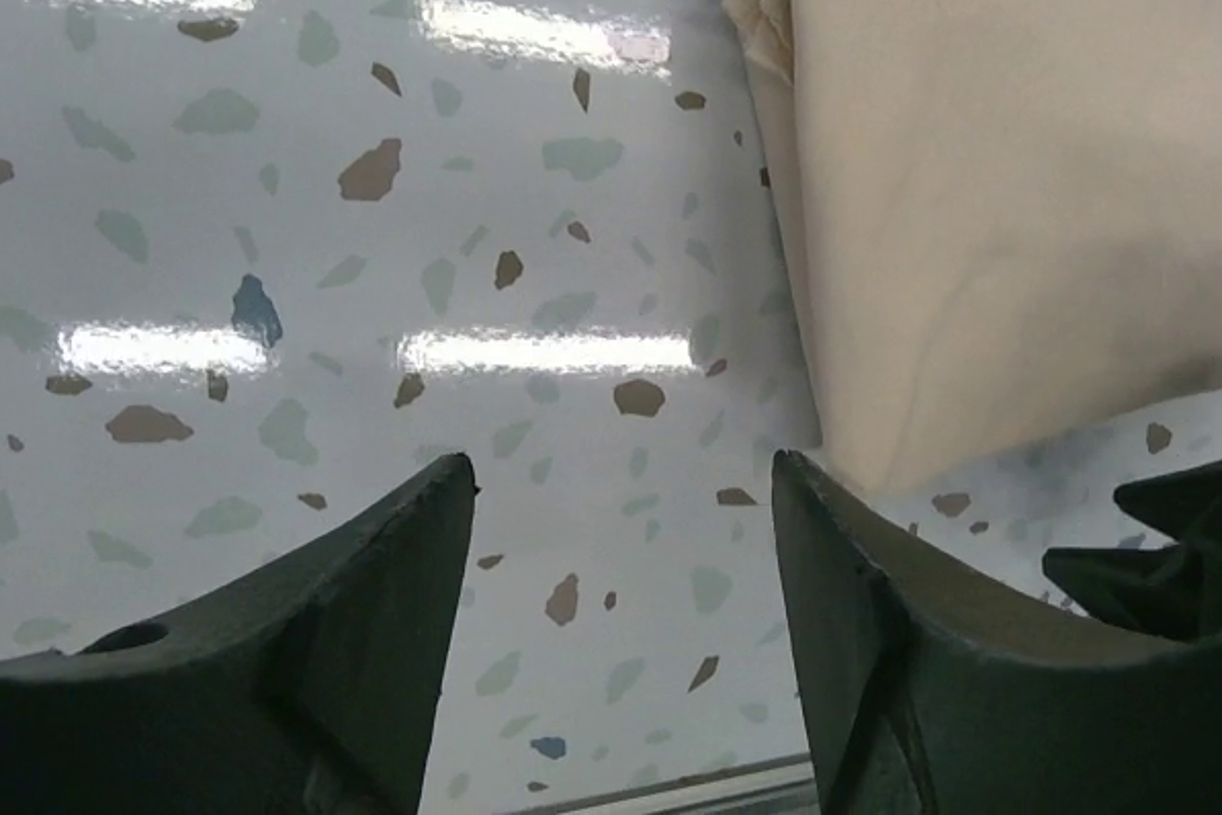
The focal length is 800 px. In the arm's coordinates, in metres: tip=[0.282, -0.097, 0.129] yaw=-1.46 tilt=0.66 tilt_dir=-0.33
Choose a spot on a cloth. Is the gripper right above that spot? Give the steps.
Cloth: pixel (1030, 52)
Where the gripper would land: (521, 319)
Error right in the image ≈ 0.142 m
Error up in the image ≈ 0.083 m
Image right, in the arm's axes = (cos(yaw), sin(yaw)) = (cos(-1.46), sin(-1.46)) = (0.111, -0.994)
Image up, in the arm's axes = (-sin(yaw), cos(yaw)) = (0.994, 0.111)
Move = error right · image right + error up · image up = 0.142 · (0.111, -0.994) + 0.083 · (0.994, 0.111) = (0.098, -0.132) m
New position = tip + move = (0.282, -0.097) + (0.098, -0.132) = (0.380, -0.229) m
Length of the move = √(0.098² + (-0.132)²) = 0.164 m
Lined up (within 0.02 m)? 0.164 ≥ 0.02, so no
